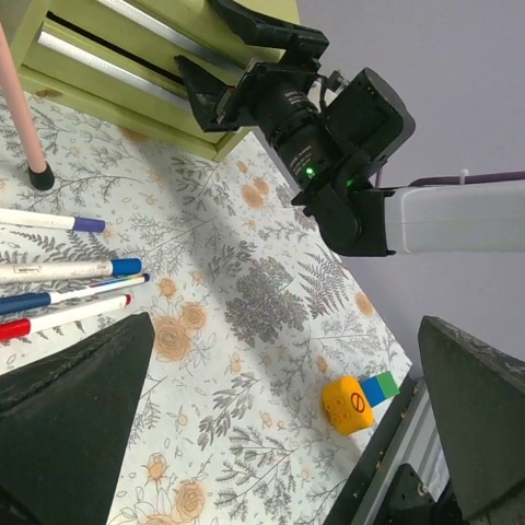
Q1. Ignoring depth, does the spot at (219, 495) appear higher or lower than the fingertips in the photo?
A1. The spot at (219, 495) is lower in the photo.

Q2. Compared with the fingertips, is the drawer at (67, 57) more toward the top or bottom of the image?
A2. The drawer at (67, 57) is closer to the top edge than the fingertips.

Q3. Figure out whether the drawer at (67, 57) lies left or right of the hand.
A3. The drawer at (67, 57)? left.

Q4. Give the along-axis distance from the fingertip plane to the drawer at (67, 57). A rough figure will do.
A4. 0.37 m more.

